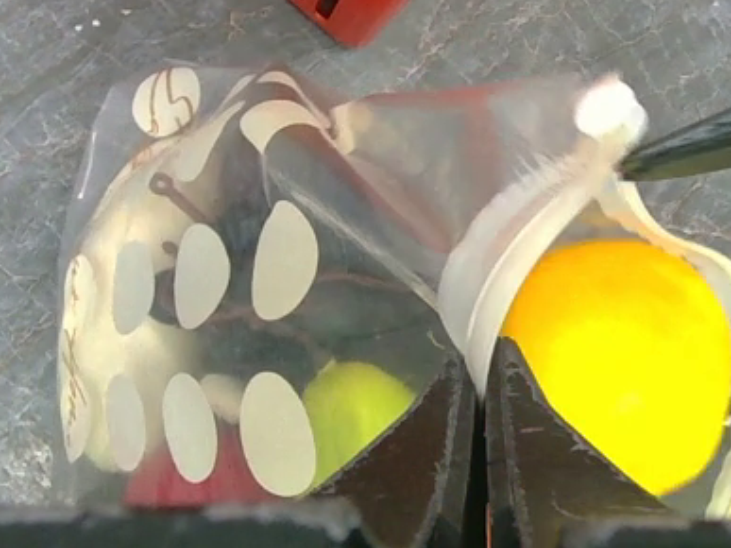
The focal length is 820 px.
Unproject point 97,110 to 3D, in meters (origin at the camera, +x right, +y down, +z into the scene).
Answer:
(-0.112, -0.070, 0.367)

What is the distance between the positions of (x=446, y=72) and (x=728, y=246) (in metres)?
0.178

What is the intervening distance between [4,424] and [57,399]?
0.069 feet

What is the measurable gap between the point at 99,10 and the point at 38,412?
0.172 metres

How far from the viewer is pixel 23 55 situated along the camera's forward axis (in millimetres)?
364

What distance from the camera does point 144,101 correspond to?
1.181 ft

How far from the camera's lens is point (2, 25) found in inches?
14.35

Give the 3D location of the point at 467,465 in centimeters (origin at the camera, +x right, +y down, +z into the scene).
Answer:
(1.2, 2.2, 9.4)

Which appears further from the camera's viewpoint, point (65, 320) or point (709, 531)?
point (65, 320)

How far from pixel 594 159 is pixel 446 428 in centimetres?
8.1

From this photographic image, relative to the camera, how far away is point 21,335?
34.9 centimetres

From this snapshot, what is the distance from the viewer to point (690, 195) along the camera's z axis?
0.419m

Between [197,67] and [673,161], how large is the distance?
26.6 cm

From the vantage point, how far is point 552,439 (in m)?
0.096

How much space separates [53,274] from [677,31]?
1.103 feet

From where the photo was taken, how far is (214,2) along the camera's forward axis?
15.07 inches

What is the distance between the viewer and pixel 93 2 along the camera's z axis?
372 millimetres

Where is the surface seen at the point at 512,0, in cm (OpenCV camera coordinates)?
(7.7, -14.2, 41.3)

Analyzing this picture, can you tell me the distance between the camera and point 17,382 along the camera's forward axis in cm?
34.7
